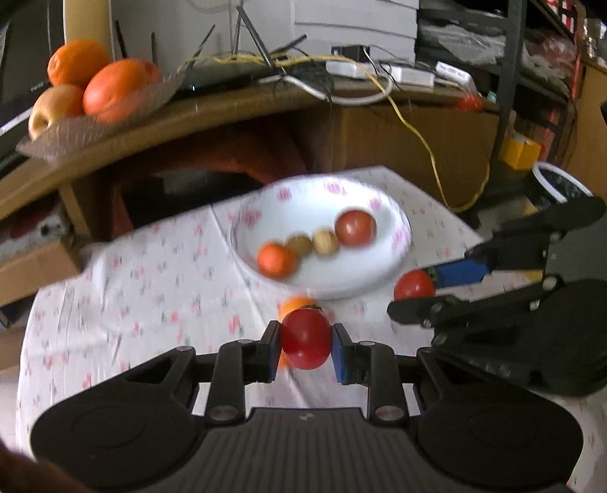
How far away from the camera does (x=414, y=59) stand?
657 millimetres

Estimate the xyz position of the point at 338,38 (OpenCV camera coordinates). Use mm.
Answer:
(91, -580, 554)

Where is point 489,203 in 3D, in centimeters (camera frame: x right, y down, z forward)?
(66.5, -21.3, 83.7)

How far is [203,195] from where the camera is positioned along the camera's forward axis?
0.432 metres

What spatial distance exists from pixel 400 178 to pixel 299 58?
269 millimetres

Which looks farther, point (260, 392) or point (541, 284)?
point (260, 392)

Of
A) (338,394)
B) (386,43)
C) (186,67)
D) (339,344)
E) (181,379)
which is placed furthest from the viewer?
(386,43)

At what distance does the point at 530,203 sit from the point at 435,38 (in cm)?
54.3

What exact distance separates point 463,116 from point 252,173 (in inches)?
17.21

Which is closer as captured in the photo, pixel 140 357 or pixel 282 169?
pixel 140 357

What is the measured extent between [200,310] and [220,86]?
0.333 m

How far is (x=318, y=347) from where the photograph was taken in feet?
0.456

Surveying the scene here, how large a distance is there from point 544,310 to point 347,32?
0.777 meters

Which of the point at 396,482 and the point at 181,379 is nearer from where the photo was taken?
the point at 396,482

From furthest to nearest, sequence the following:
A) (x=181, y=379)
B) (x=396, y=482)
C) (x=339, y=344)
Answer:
1. (x=339, y=344)
2. (x=181, y=379)
3. (x=396, y=482)

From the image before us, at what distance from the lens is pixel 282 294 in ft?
0.865

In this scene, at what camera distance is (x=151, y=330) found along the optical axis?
232 mm

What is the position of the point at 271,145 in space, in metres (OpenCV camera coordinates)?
(-0.062, -0.227, 0.512)

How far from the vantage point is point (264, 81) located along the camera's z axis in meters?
0.384

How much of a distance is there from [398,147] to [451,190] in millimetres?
207

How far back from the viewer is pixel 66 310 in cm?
24.0

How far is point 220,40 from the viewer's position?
507mm

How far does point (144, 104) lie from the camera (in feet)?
0.782
